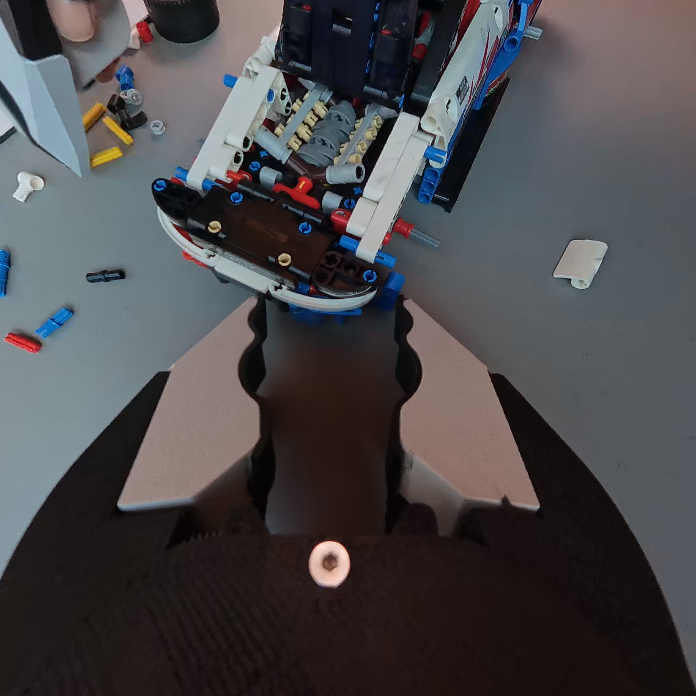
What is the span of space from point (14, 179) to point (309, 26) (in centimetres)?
18.0

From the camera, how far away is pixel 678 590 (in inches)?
5.31

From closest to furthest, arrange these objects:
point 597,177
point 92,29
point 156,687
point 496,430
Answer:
point 156,687, point 496,430, point 92,29, point 597,177

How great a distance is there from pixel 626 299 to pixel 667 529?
0.316 feet

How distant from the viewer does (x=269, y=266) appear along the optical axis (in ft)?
0.417

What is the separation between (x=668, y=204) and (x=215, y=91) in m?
0.260

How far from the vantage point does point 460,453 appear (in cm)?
7.4

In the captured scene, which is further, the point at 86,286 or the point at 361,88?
the point at 86,286

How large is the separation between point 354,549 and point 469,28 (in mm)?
204

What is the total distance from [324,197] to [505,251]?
0.094 metres

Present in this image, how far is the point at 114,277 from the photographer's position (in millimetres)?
157

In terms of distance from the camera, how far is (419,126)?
14.2 cm

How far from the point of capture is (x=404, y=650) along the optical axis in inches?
1.76

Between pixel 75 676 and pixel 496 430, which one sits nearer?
pixel 75 676

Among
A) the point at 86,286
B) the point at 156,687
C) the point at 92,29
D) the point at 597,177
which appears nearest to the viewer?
the point at 156,687

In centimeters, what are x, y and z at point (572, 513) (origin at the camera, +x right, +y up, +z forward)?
(4.0, -2.9, 6.4)

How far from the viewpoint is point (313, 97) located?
14.9 cm

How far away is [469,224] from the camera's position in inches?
6.91

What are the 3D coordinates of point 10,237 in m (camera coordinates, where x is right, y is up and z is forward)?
(-0.175, 0.058, 0.165)

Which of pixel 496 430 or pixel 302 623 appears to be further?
pixel 496 430

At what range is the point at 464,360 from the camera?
0.100 m

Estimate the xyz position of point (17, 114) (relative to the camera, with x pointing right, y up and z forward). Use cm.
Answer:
(-14.5, 10.3, 13.7)

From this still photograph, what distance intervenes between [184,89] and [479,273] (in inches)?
8.11
